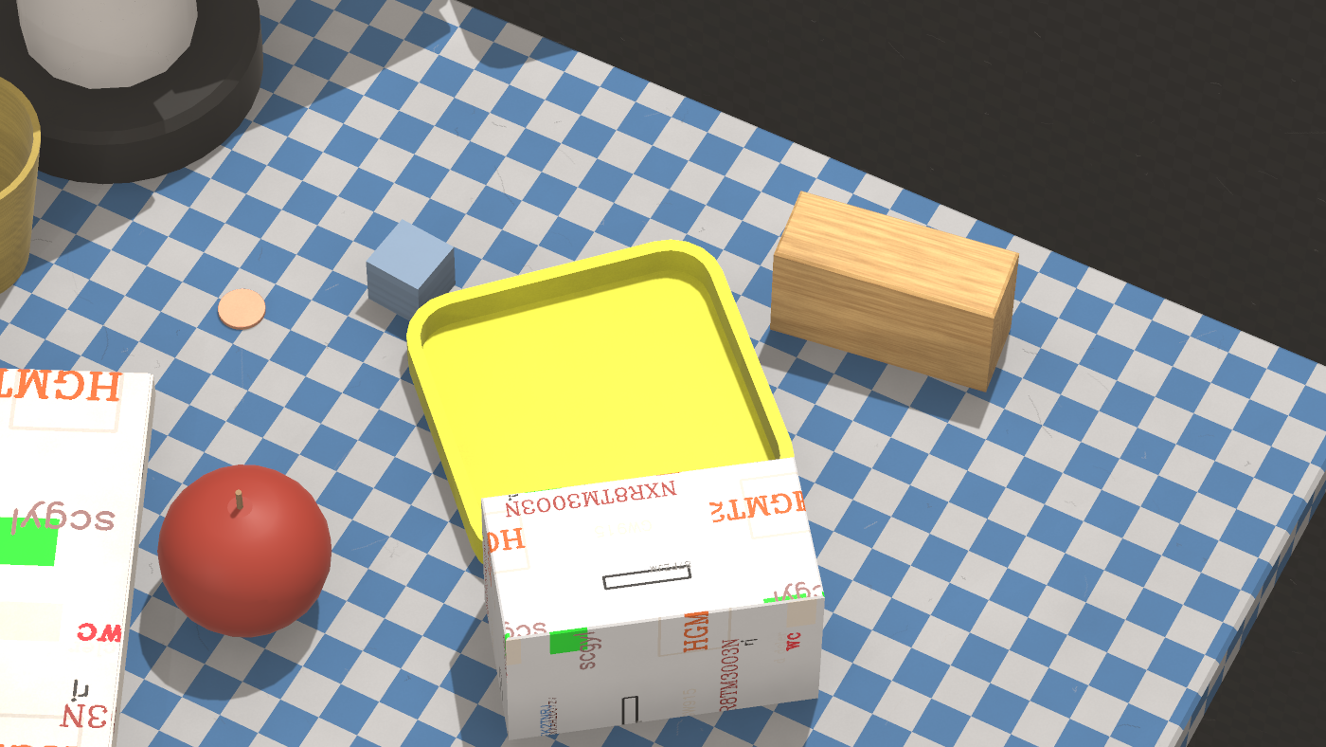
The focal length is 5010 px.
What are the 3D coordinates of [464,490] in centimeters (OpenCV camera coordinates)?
(-8.0, 4.7, 202.8)

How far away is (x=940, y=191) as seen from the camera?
256.0cm

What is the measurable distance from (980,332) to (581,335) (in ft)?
0.557

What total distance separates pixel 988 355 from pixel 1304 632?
0.694 metres

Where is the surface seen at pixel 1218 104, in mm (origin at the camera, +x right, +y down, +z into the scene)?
(266, -128, 2397)

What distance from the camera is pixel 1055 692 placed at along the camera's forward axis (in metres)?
1.996

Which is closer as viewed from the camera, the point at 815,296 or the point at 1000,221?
the point at 815,296

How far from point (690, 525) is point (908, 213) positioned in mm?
241

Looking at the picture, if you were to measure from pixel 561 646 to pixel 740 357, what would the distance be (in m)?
0.196

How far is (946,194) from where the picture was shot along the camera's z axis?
100.78 inches

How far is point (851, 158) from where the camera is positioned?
2.577 meters

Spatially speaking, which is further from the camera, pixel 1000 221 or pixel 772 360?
pixel 1000 221

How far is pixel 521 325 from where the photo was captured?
82.42 inches

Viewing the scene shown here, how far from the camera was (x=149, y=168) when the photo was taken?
6.984ft

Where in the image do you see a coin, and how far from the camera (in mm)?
[241, 309], 2098 mm

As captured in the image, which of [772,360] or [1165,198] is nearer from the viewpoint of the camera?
[772,360]

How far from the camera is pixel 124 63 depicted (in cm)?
211.1

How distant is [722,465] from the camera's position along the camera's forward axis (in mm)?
2054

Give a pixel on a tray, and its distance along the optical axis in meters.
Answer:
(591, 376), 2.079 meters
